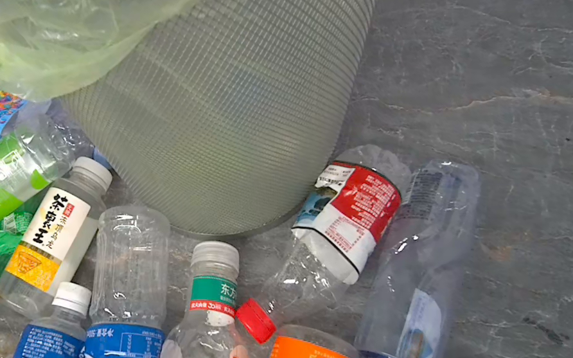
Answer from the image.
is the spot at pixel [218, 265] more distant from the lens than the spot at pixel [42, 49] yes
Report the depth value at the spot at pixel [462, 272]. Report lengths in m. 0.354
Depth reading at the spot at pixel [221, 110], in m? 0.236
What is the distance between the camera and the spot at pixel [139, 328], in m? 0.308
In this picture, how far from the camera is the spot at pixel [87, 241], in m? 0.379
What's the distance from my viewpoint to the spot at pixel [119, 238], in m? 0.337
